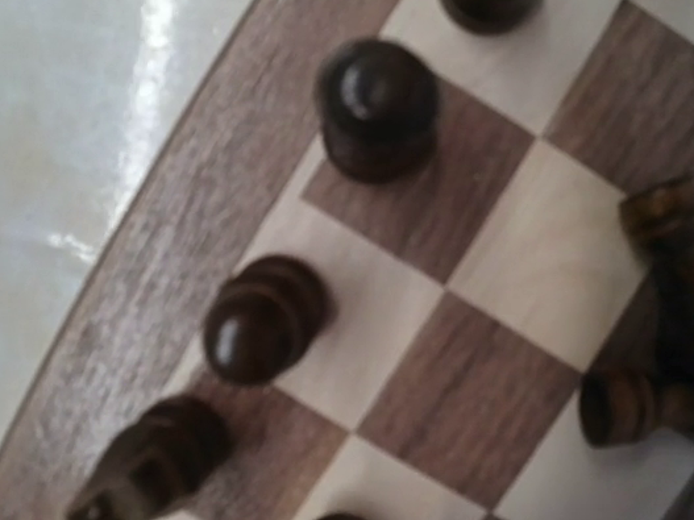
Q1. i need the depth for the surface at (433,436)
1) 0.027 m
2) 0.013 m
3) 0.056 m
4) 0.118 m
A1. 4

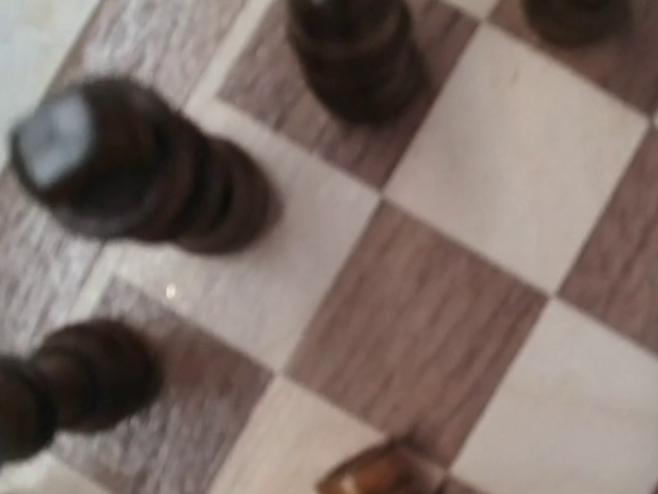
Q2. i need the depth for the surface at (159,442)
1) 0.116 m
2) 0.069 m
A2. 1

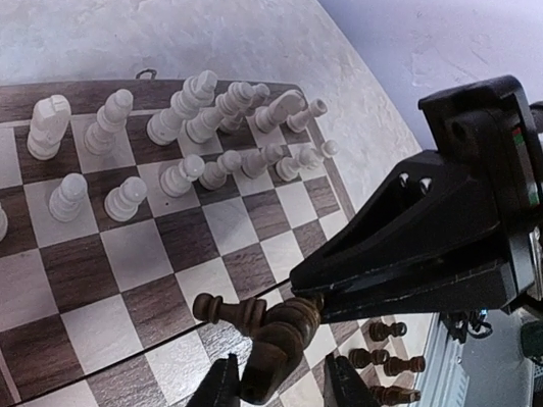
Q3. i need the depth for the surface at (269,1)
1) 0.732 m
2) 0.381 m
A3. 2

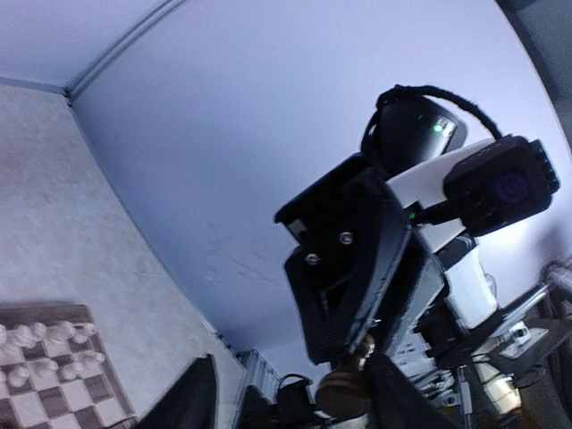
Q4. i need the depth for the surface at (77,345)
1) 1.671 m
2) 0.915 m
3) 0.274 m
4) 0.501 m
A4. 3

